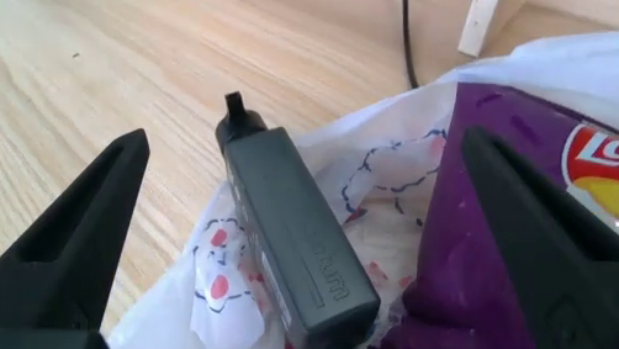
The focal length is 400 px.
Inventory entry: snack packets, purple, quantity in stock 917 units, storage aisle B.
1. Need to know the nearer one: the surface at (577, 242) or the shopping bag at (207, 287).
surface at (577, 242)
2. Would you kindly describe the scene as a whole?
A light wooden surface holds a white plastic bag with red and blue markings. A dark, block-shaped container with a narrow black top lies on the bag, beside a shiny purple packet bearing a red and yellow logo. Two black gripper fingers enter the view from the left and right sides.
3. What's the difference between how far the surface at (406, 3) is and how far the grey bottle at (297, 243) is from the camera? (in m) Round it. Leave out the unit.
0.26
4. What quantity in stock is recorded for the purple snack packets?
917 units
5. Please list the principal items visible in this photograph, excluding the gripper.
Dark container, purple snack packet, white plastic bag, black cable
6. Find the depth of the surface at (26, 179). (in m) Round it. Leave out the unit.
0.28
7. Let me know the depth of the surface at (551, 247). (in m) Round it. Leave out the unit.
0.08
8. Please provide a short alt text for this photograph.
A dark rectangular container and a purple snack packet rest on a white plastic bag on a wooden surface.
